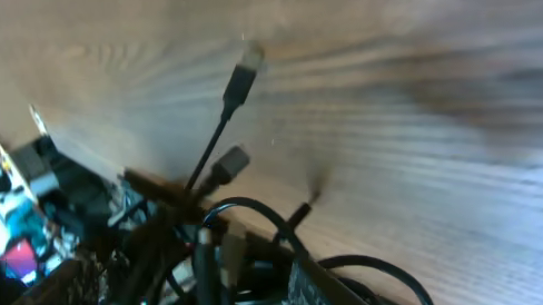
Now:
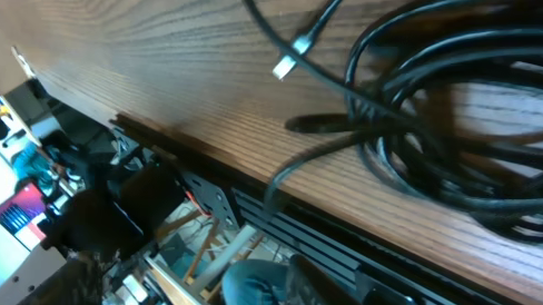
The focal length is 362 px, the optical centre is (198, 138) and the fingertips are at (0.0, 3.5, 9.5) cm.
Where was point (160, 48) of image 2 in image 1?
[171, 113]
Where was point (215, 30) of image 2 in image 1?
[220, 101]
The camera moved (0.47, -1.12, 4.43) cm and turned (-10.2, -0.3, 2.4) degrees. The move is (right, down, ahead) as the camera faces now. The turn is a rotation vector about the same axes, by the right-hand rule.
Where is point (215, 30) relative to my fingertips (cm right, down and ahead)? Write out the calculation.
Match in image 1: (220, 101)
Lens distortion: small
Corrected for the turn = (220, 101) rotated by (10.2, 0.3, -2.4) degrees = (220, 33)
Shift in x = 220 − 215 = 5 px, too small to triangulate
Estimated depth ≈ 24.2 cm
Right of the camera = (x − centre x) × depth / focal length = (215 − 198) × 24.2 / 362 = 1.1 cm
Down from the camera = (y − centre y) × depth / focal length = (30 − 138) × 24.2 / 362 = -7.2 cm
From the fingertips = (right, down, depth) − fingertips = (1.1, -7.2, 24.2) − (0.0, 3.5, 9.5) = (1.1, -10.7, 14.7) cm
Between the fingers? no
